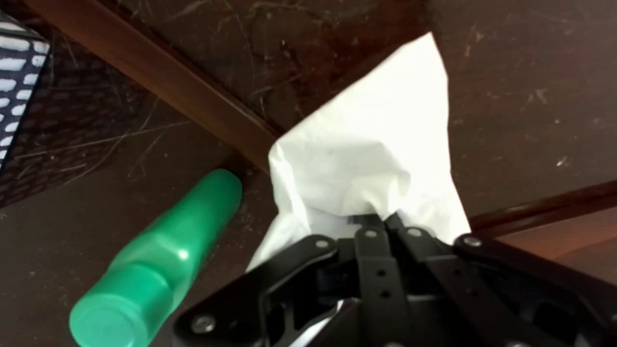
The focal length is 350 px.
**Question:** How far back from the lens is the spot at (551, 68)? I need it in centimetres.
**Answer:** 16.1 cm

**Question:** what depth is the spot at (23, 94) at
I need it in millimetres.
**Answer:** 166 mm

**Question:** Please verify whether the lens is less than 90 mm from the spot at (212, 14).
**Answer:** no

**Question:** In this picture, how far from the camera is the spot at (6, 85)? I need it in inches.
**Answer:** 6.0 in

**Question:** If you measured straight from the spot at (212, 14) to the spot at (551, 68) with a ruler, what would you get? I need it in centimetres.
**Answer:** 15.6 cm

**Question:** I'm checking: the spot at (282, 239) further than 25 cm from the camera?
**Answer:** no

